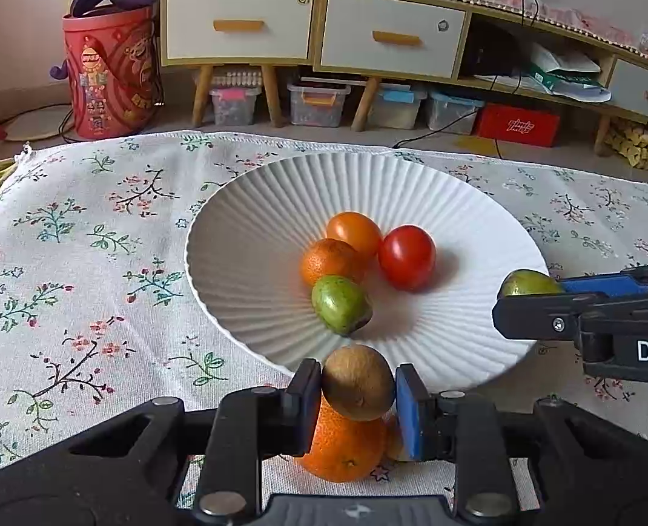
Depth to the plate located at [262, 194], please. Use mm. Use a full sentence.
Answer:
Along the camera's viewing axis, the plate located at [262, 194] is 296 mm out.
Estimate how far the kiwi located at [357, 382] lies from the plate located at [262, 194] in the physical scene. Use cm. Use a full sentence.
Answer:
As the crow flies, the plate located at [262, 194] to the kiwi located at [357, 382] is 18.3 cm.
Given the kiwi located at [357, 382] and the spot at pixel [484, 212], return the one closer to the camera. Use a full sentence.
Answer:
Of the kiwi located at [357, 382] and the spot at pixel [484, 212], the one in front from the camera's view is the kiwi located at [357, 382].
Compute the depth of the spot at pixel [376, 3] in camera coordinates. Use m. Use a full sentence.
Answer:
From the viewpoint of this photo, the spot at pixel [376, 3] is 0.968 m away.
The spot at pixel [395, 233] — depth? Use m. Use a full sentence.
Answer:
Looking through the camera, the spot at pixel [395, 233] is about 0.268 m away.
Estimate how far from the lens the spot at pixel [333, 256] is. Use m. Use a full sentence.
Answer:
The spot at pixel [333, 256] lies at roughly 0.250 m from the camera.
